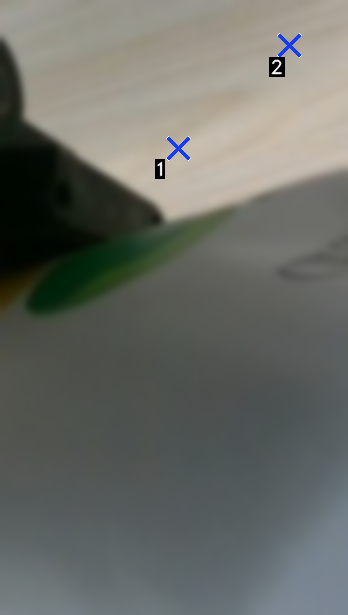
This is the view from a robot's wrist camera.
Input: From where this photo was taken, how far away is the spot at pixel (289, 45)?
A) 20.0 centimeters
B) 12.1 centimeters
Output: A
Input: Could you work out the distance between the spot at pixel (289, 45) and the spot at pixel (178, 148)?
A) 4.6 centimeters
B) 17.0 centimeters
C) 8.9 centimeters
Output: A
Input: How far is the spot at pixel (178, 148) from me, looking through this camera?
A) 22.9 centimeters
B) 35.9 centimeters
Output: A
